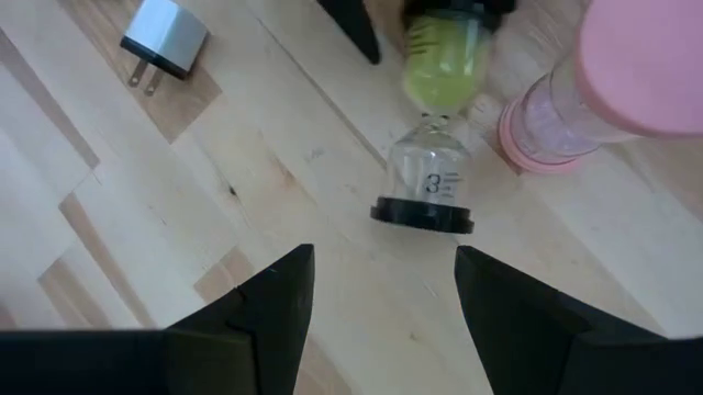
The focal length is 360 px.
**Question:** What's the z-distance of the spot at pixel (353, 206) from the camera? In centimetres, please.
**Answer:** approx. 19.2cm

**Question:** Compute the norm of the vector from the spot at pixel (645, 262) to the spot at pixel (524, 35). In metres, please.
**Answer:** approx. 0.123m

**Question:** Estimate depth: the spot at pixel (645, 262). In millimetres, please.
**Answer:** approx. 164mm

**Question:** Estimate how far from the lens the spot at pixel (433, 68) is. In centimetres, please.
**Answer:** approx. 15.5cm

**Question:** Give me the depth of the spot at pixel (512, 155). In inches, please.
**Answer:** approx. 6.8in

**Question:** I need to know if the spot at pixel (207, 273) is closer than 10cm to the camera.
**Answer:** no

